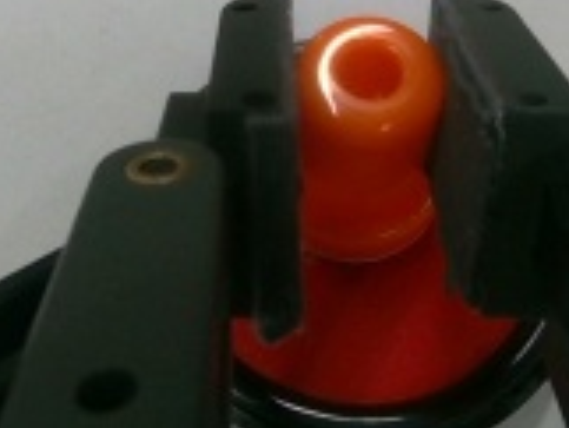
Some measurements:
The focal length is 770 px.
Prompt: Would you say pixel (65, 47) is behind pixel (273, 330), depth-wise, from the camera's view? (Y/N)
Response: Y

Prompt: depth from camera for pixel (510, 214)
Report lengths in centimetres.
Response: ~8.3 centimeters

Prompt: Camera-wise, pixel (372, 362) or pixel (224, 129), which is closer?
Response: pixel (224, 129)

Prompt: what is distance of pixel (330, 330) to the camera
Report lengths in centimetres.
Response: ~11.0 centimeters

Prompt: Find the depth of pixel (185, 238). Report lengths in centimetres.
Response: ~6.7 centimeters

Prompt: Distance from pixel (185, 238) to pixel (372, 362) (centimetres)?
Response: ~4.9 centimeters

